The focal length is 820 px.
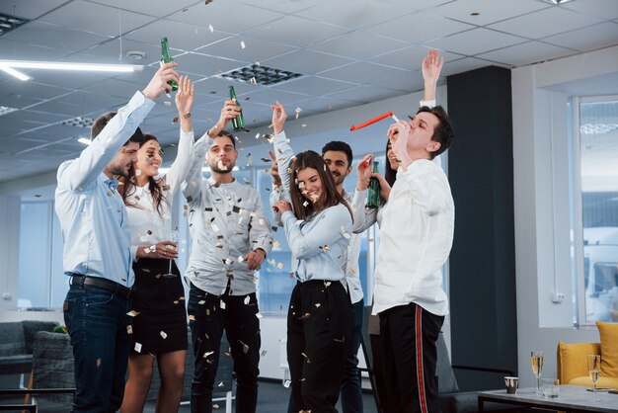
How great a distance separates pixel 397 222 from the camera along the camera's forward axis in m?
3.03

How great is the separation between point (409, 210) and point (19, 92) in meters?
6.71

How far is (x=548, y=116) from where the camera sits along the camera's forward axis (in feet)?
25.2

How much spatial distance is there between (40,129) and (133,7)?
5.15 m

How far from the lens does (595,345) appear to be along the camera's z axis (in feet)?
21.3

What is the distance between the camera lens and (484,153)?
768 centimetres

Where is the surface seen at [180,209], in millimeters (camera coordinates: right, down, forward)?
(-1986, 53, 12602)

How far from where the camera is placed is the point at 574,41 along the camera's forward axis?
6961mm

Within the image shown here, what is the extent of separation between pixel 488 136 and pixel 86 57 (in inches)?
148

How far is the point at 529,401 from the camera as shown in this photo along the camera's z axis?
4.25m

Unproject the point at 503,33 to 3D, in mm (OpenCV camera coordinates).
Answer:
(1597, -1419, 6695)

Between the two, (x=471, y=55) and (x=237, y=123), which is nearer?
(x=237, y=123)

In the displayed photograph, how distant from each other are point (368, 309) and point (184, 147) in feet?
7.23

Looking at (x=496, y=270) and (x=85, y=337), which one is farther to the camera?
(x=496, y=270)

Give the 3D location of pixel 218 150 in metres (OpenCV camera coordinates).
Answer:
(-0.46, -0.28, 4.13)

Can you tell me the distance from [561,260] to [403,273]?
5157mm

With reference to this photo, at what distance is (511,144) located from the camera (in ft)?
25.3

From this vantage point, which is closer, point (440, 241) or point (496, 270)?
point (440, 241)

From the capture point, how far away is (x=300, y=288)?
3.65 m

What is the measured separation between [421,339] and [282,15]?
156 inches

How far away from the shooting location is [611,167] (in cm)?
779

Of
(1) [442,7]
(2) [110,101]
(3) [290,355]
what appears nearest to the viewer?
(3) [290,355]

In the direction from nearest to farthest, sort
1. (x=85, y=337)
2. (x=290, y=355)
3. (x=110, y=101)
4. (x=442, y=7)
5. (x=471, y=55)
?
(x=85, y=337), (x=290, y=355), (x=442, y=7), (x=471, y=55), (x=110, y=101)
